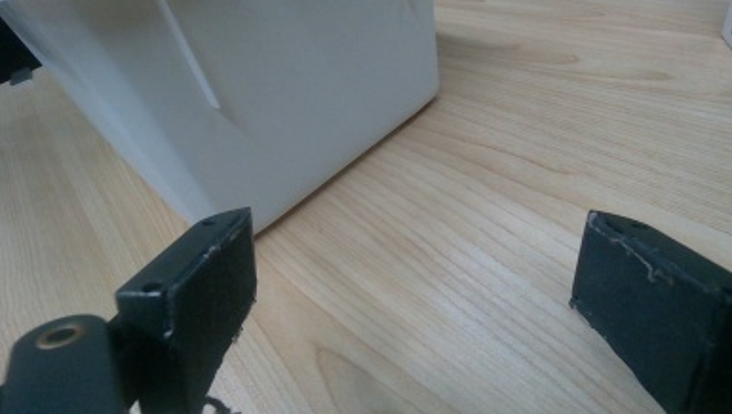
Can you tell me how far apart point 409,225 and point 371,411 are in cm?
7.9

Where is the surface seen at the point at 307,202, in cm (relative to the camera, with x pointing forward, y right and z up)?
(20.7, -2.9, 0.2)

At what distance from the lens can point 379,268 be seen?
167 mm

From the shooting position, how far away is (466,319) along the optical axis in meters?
0.142

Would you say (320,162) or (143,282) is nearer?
(143,282)

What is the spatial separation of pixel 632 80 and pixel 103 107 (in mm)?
247

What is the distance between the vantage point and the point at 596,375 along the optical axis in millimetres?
120

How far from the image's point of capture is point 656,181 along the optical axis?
0.167m

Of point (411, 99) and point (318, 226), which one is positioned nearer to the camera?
point (318, 226)

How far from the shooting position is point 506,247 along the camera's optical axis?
16.0 cm

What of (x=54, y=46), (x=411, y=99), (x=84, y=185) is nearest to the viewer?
(x=54, y=46)

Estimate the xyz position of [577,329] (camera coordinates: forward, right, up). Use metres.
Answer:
(0.131, 0.068, -0.040)

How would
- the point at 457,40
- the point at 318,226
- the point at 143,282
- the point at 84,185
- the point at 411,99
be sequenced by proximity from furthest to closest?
the point at 457,40 → the point at 84,185 → the point at 411,99 → the point at 318,226 → the point at 143,282

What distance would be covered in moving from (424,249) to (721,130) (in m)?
0.143

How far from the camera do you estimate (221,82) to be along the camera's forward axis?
151 millimetres

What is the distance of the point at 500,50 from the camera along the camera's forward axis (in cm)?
27.4

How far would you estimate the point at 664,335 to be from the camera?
0.231ft

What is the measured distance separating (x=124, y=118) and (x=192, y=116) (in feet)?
0.070

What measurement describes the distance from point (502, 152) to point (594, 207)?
0.051 meters

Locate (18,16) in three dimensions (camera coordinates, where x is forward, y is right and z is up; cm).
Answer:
(11.8, -9.7, 5.3)

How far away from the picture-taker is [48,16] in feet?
0.376

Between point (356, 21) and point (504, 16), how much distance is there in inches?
7.21

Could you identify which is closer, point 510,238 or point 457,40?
point 510,238
